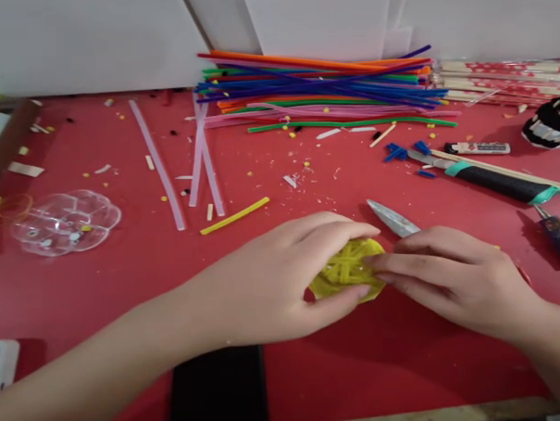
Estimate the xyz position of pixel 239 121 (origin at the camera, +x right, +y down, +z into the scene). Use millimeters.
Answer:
(-47, -162, 432)

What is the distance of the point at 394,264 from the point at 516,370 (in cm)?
20.2

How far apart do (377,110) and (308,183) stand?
179 millimetres

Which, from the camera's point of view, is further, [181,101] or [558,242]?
[181,101]

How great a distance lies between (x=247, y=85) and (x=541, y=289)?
48.9 centimetres

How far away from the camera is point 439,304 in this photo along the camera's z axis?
18.0 cm

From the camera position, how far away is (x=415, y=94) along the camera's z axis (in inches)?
14.64

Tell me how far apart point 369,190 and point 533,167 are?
0.723 ft

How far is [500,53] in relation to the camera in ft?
1.29

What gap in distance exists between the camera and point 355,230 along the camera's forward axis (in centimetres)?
19.2

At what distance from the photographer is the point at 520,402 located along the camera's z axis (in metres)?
0.21

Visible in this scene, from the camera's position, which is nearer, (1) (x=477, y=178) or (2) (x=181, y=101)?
(1) (x=477, y=178)

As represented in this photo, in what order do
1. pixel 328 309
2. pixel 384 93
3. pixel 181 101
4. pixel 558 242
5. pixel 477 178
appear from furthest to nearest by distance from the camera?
1. pixel 181 101
2. pixel 384 93
3. pixel 477 178
4. pixel 558 242
5. pixel 328 309

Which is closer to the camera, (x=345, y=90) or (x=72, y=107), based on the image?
(x=345, y=90)

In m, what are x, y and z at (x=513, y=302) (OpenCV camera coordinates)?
(0.146, 0.077, 0.152)

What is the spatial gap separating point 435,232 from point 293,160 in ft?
0.81

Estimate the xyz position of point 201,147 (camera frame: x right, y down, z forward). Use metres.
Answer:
(-0.095, -0.110, 0.424)

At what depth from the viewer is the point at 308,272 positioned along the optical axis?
0.17 metres

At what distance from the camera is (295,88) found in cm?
40.9

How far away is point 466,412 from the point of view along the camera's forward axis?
0.700 ft

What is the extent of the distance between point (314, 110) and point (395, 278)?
1.100 ft

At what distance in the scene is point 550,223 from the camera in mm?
253

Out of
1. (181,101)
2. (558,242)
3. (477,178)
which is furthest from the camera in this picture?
(181,101)
